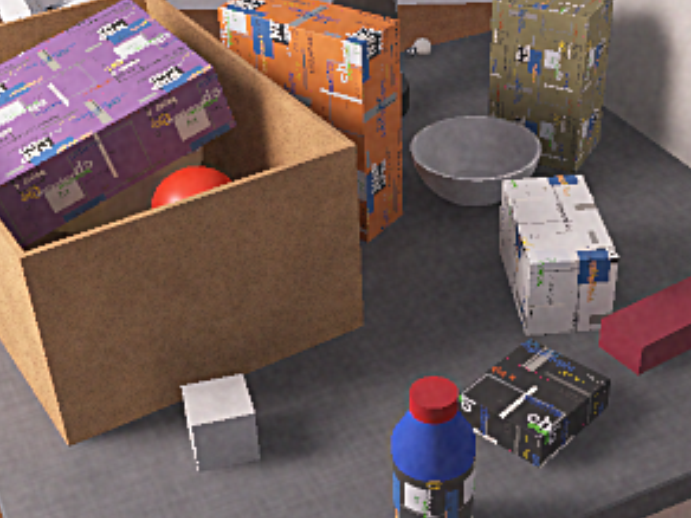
> Give the depth of point (155, 114) relative to the camera.
Roughly 94.9 cm
> Compute the depth of the bowl near (474, 157) in camera coordinates.
Roughly 118.2 cm
> Is point (391, 277) at a shallower depth than point (131, 391)? Answer yes or no.
No
> Quick sanity check: the block near (677, 318) more than 60 cm out from the camera? Answer yes or no.
Yes
> In this picture, how far from the camera is the box near (79, 119)?
Roughly 95.0 cm
> Could you estimate how far point (235, 105) is from the camera?
Roughly 105.6 cm
> Looking at this photo, what's the depth of point (500, 39)?
Roughly 114.0 cm
